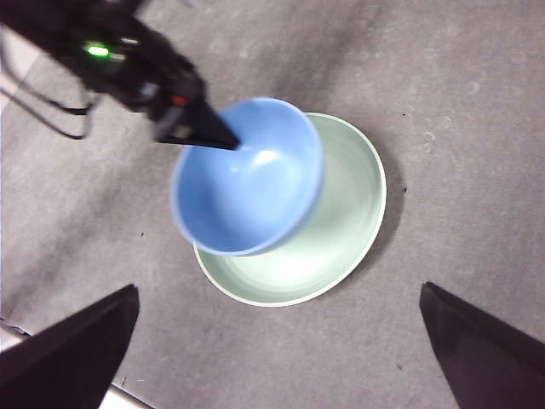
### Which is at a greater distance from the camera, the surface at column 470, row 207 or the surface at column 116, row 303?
surface at column 470, row 207

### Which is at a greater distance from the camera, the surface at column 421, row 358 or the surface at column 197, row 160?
surface at column 197, row 160

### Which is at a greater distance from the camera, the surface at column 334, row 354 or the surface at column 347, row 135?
surface at column 347, row 135

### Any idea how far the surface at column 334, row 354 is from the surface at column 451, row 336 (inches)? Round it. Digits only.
9

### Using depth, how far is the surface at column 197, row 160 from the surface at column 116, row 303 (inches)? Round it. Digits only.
10

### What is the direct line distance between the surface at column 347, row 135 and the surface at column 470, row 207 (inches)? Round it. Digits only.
5

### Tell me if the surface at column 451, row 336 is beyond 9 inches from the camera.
Nope

